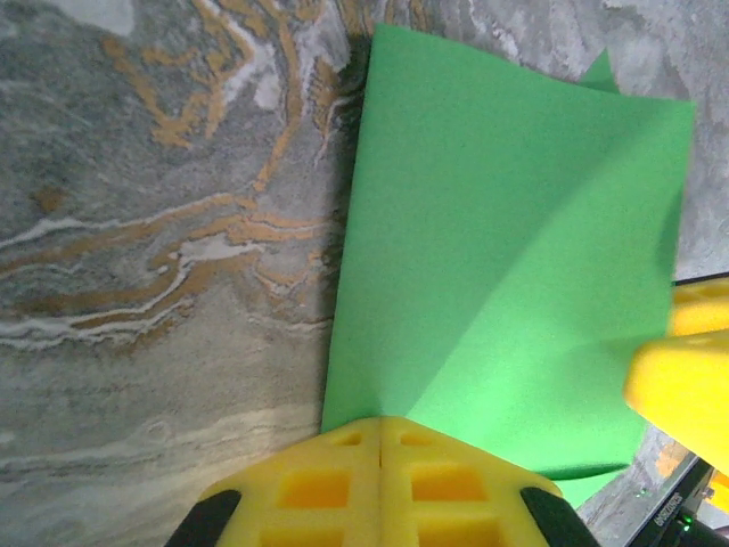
**Can you tell how much farther the camera is from pixel (x=543, y=402) than from pixel (x=293, y=405)?**
0.04 m

**Pixel (x=660, y=154) — depth?**
0.11 m

**How far away from the viewer does pixel (x=490, y=462) sit?**
0.07 m

**Is pixel (x=160, y=411) less than 0.04 m from the camera?**
no

**If I'm looking through this camera, how far away is pixel (x=437, y=519)?**
0.06 m

**Estimate the camera's range to pixel (x=523, y=121).**
0.09 m

